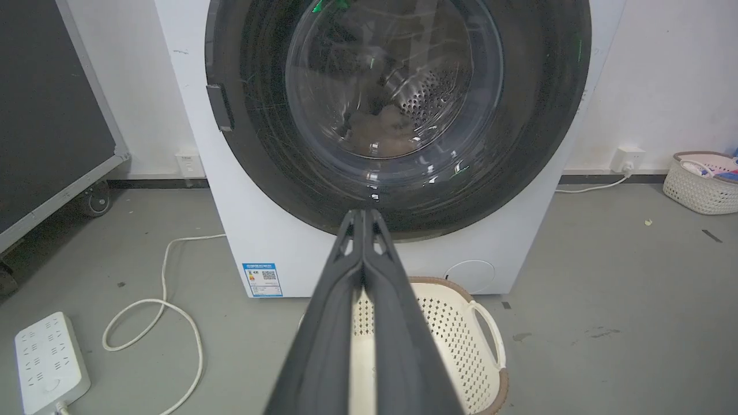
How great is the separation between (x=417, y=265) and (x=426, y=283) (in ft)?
0.198

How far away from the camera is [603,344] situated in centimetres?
58.1

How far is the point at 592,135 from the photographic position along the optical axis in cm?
101.4

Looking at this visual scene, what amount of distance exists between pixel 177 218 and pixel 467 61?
1011mm

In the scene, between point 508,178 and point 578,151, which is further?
point 578,151

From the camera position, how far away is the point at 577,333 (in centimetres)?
60.3

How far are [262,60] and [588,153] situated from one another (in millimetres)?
1199

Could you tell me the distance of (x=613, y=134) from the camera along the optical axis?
1017 millimetres

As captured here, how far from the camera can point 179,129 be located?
1.000 meters

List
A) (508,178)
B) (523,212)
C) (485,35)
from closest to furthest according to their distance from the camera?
(485,35)
(508,178)
(523,212)

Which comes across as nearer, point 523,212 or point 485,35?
point 485,35

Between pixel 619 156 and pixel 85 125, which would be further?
pixel 619 156

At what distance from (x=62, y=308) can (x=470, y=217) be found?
3.201ft

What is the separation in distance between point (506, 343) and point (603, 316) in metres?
0.266

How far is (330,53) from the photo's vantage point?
399 mm

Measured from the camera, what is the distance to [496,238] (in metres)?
0.559

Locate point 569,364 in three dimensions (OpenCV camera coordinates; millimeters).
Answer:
(409, 331, 549)

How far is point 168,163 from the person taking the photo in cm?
107.2

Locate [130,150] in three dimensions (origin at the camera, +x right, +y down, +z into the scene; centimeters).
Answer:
(-89.2, -19.0, 103.6)

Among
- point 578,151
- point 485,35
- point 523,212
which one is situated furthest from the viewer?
point 578,151

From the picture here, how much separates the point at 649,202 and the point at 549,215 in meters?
0.449

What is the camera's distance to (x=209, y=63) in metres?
0.352

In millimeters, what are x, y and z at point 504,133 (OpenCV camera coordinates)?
(198, -97, 401)
